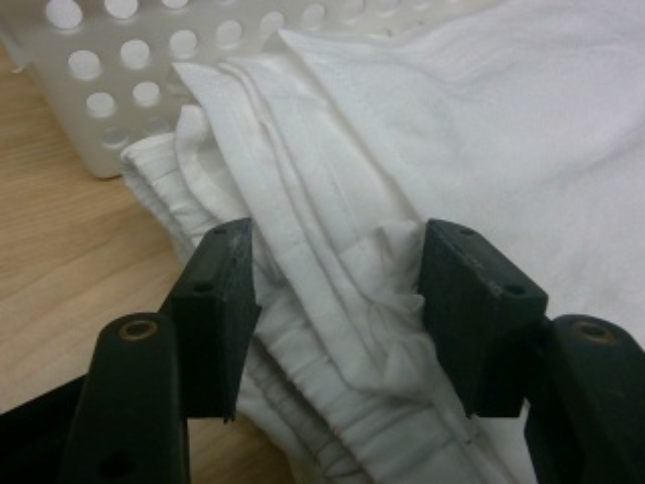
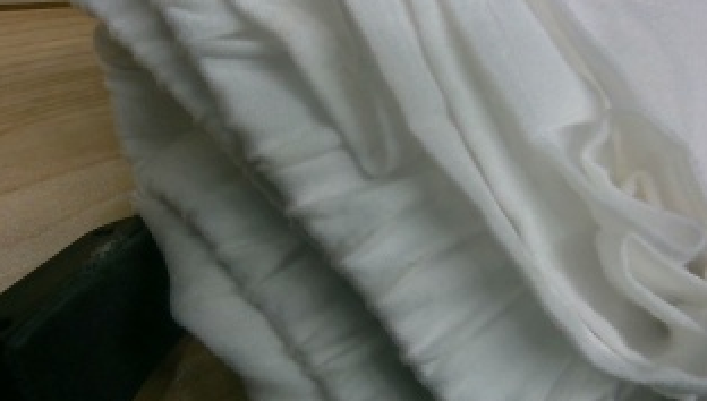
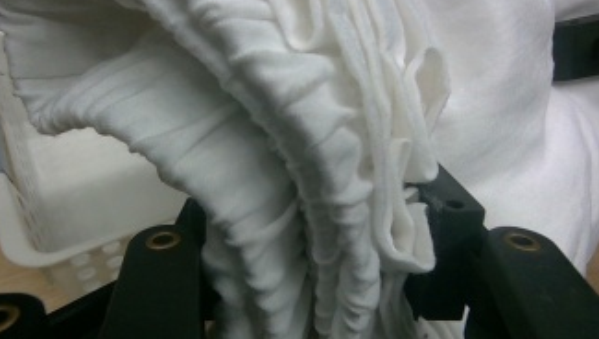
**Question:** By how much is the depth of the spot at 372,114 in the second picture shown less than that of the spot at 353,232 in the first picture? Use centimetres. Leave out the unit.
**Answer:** 4.3

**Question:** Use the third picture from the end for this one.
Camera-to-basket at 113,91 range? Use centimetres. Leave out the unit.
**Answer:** 13.8

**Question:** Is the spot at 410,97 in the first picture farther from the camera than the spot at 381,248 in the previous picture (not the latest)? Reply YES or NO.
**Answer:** YES.

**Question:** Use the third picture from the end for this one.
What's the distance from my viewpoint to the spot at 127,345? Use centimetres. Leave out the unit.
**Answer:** 6.5

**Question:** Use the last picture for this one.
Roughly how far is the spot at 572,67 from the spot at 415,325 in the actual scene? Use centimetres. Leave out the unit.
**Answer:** 14.0

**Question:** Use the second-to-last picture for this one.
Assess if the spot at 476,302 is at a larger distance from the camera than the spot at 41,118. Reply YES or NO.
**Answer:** NO.

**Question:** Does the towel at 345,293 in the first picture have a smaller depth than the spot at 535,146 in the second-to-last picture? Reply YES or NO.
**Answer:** NO.

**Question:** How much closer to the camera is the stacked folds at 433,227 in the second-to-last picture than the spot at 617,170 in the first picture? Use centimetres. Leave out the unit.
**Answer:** 9.9

